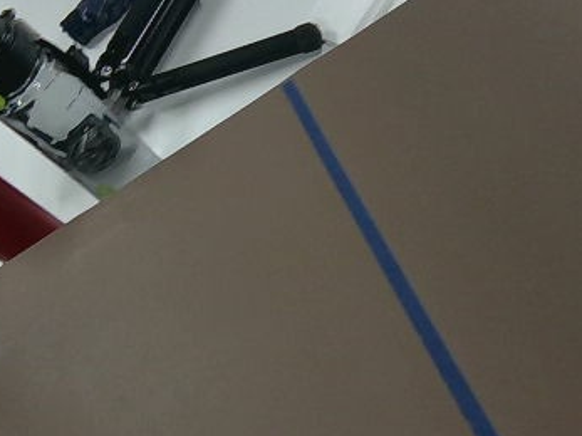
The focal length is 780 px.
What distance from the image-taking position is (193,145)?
0.587m

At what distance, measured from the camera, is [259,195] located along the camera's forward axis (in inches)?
20.93

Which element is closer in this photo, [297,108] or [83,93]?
[297,108]

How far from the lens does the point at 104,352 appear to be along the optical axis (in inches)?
20.61

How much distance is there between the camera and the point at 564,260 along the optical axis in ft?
1.360

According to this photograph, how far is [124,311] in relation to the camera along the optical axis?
534 mm

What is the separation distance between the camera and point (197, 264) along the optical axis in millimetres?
525

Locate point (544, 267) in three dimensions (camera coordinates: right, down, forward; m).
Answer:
(0.132, 0.026, 0.418)

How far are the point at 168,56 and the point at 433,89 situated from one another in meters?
0.399

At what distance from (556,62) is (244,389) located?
27.1 cm

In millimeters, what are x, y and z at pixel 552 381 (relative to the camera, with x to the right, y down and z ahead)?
(126, 79, 387)

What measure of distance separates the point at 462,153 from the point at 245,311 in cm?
16.4

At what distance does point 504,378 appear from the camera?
398 millimetres

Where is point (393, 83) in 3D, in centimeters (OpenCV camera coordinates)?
(6.9, -9.1, 52.8)

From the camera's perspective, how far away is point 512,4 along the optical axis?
1.694 feet

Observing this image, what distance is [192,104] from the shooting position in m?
0.763

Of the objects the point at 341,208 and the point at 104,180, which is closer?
the point at 341,208

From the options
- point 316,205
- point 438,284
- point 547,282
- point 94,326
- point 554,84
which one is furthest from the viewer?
point 94,326

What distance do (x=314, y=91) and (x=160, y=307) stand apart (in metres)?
0.187

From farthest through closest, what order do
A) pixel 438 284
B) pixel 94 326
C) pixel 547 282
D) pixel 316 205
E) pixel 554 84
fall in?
pixel 94 326 > pixel 316 205 > pixel 554 84 > pixel 438 284 > pixel 547 282

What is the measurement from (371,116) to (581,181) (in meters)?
0.145

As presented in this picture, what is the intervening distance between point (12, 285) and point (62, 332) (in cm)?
7.9

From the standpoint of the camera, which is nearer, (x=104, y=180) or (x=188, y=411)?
(x=188, y=411)
